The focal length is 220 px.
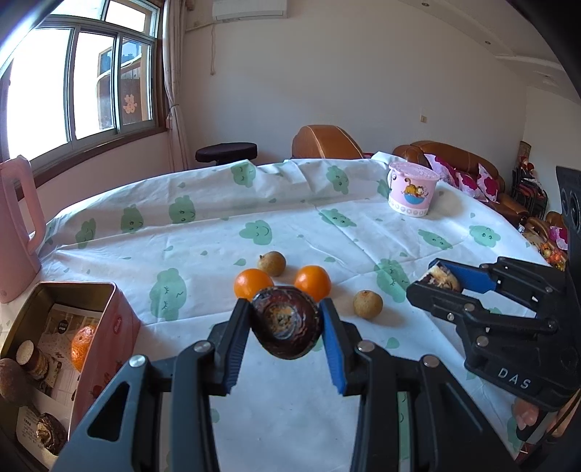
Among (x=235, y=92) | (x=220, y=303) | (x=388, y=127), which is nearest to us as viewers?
(x=220, y=303)

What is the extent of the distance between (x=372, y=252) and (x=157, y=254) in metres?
0.27

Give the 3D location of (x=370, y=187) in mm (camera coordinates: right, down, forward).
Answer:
(177, -126, 421)

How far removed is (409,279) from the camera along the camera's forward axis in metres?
0.22

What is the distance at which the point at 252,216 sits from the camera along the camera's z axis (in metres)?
0.34

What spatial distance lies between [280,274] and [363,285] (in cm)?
8.7

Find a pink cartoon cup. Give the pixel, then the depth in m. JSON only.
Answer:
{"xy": [412, 194], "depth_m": 0.340}

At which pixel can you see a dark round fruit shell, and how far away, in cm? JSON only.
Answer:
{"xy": [287, 326], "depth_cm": 10.5}

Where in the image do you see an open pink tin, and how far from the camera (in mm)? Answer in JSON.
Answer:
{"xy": [112, 322], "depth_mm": 125}

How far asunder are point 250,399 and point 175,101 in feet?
7.91

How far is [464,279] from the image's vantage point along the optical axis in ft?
0.41

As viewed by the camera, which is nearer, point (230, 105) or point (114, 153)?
point (114, 153)

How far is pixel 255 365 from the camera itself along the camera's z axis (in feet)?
0.48

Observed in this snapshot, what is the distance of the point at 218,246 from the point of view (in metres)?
0.27

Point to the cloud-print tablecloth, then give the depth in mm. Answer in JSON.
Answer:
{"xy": [217, 218], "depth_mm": 334}

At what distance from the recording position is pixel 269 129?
7.072 ft

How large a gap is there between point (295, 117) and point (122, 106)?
1.73m

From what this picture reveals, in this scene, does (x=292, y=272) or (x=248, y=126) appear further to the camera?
(x=248, y=126)

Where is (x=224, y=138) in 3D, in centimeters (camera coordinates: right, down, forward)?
(-65.1, -120.4, 216.9)

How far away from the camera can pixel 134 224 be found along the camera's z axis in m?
0.30

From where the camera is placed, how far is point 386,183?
43.5 cm
